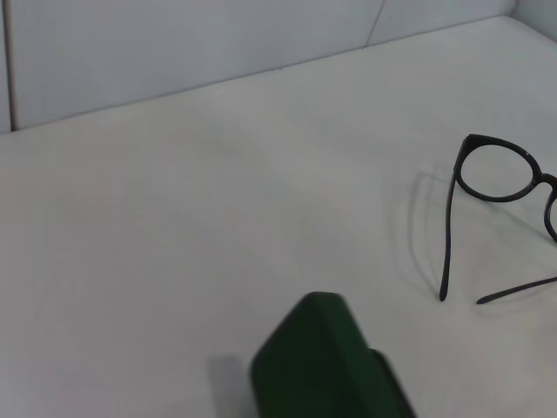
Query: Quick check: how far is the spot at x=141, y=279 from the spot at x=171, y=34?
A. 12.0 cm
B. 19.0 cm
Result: B. 19.0 cm
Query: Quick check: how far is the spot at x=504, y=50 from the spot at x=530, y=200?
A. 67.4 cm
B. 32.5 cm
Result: B. 32.5 cm
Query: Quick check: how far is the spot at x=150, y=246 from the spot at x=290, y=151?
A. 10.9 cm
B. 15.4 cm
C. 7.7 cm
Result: B. 15.4 cm
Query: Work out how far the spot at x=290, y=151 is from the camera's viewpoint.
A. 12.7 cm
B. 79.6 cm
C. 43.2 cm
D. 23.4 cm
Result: C. 43.2 cm
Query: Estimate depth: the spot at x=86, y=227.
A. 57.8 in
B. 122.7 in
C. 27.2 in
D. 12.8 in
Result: D. 12.8 in
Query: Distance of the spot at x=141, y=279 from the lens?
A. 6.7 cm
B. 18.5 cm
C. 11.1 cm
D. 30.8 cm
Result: D. 30.8 cm
